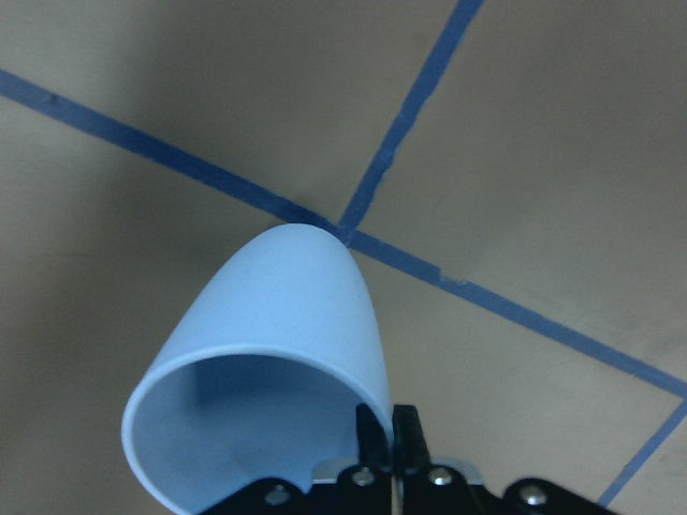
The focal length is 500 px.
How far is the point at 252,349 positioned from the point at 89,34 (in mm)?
157

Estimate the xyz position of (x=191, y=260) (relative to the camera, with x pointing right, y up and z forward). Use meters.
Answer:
(-0.074, 0.000, 0.237)

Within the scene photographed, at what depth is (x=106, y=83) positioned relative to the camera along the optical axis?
0.678 feet

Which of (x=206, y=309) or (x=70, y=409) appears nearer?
(x=206, y=309)

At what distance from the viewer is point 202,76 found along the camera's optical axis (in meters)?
0.21

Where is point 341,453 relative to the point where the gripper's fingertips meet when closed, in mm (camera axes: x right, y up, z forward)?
(-14, -11, 16)

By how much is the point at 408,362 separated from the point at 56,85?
21.0cm

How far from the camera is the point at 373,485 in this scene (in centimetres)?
11.1

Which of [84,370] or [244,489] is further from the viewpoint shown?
[84,370]

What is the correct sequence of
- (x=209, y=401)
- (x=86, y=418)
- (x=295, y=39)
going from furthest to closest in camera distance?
(x=86, y=418)
(x=295, y=39)
(x=209, y=401)

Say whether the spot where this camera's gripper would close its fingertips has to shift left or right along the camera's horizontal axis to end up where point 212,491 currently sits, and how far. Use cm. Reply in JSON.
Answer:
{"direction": "left", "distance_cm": 5.7}

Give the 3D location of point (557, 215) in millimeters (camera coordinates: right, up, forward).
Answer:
(105, 22, 249)

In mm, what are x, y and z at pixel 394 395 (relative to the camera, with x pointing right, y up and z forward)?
(27, -76, 277)

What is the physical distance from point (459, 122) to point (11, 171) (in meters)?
0.20

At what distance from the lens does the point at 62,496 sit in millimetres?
277

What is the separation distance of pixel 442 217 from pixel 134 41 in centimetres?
15.5

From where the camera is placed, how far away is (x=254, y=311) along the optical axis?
139mm

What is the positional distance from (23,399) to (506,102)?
27.9cm

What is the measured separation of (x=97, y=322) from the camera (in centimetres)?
24.3

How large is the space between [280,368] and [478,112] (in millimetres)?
144

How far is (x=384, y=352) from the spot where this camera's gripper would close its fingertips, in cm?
10.7

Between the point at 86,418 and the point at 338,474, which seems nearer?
the point at 338,474

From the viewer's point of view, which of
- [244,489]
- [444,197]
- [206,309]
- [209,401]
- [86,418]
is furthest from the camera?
[86,418]

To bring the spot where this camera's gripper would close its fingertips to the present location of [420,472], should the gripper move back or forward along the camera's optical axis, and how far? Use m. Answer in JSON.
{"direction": "back", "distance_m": 0.044}

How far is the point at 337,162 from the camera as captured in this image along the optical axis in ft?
0.75

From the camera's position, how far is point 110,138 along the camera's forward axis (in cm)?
21.4

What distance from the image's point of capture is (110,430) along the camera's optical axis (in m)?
0.27
